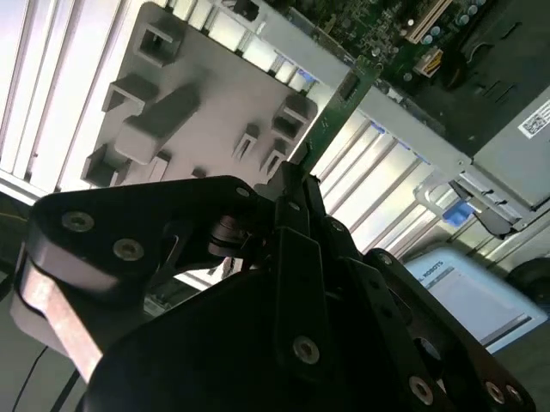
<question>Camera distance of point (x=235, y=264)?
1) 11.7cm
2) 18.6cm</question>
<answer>1</answer>
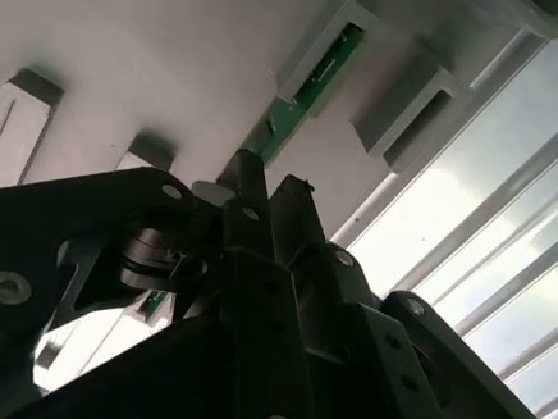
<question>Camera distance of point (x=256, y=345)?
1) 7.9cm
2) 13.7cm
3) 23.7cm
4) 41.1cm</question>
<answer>1</answer>
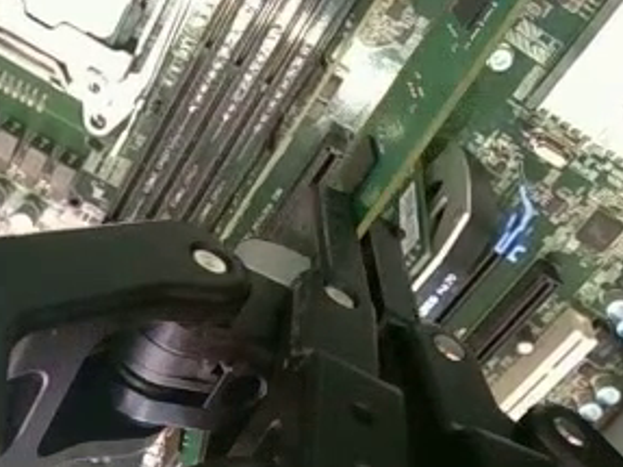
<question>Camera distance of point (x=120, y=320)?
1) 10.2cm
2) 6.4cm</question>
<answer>1</answer>
